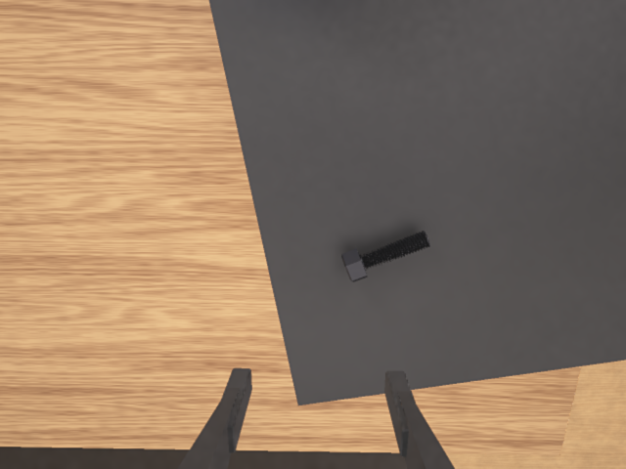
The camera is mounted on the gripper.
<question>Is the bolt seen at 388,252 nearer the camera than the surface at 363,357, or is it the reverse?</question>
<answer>bolt seen at 388,252</answer>
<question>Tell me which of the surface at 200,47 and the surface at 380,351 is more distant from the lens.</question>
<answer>surface at 380,351</answer>
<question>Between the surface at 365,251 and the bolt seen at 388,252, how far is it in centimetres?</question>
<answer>1.9</answer>
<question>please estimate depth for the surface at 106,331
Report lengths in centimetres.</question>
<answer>26.5</answer>
